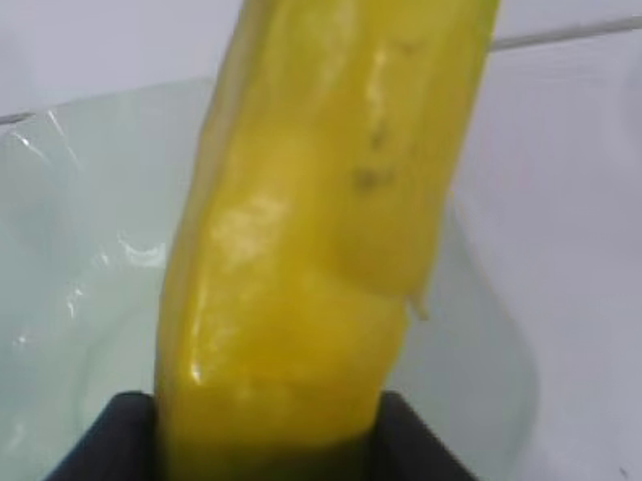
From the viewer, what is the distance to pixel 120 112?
0.288 meters

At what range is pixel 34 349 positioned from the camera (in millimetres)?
299

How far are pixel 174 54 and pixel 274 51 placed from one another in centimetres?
26.7

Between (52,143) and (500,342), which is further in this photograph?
(500,342)

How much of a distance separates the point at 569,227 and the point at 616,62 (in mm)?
85

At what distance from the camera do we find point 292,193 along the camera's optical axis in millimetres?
100

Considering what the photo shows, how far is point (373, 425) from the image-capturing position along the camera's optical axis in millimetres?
108

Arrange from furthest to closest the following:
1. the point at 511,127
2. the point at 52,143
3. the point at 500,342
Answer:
the point at 511,127 > the point at 500,342 > the point at 52,143

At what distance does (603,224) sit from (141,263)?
190 millimetres

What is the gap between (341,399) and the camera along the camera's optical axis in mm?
103

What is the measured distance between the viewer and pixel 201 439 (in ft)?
0.329

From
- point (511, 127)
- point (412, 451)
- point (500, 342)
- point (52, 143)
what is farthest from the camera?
point (511, 127)

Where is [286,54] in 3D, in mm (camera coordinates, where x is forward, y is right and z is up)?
(101, -4, 24)

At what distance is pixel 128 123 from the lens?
0.289m

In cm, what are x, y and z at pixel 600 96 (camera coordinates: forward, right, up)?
(36.6, 12.2, 6.3)

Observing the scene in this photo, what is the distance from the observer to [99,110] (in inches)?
11.29

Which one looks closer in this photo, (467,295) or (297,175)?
(297,175)

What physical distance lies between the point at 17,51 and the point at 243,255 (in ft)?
0.968

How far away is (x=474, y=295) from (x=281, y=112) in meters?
0.240

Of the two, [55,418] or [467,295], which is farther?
[467,295]

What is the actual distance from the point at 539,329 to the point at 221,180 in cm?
24.7

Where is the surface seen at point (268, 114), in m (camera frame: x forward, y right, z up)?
(0.101, -0.007, 0.016)

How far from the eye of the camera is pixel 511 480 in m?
0.303
